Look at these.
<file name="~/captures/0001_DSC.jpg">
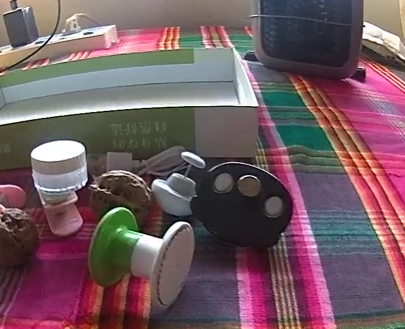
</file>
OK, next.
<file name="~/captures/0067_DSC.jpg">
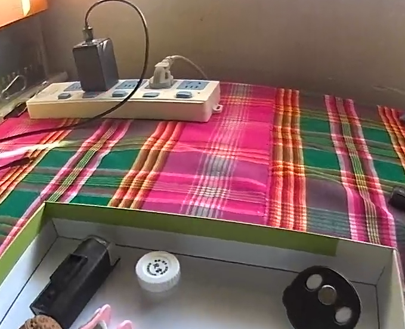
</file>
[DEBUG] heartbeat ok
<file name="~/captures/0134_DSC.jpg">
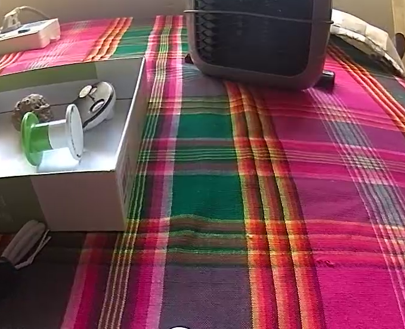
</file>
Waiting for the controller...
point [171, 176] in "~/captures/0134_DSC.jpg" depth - 201 mm
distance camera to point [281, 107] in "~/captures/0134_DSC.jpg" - 278 mm
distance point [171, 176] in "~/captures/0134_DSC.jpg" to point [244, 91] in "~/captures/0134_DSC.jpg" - 124 mm
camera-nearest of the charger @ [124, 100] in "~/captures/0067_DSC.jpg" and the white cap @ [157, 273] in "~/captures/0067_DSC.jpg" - the white cap
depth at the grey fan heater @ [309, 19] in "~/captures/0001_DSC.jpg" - 343 mm
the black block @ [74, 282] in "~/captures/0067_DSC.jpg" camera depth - 200 mm
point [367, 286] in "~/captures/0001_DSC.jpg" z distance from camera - 144 mm
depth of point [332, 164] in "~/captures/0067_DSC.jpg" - 342 mm
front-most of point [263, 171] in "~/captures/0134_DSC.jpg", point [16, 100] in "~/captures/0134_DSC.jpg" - point [263, 171] in "~/captures/0134_DSC.jpg"
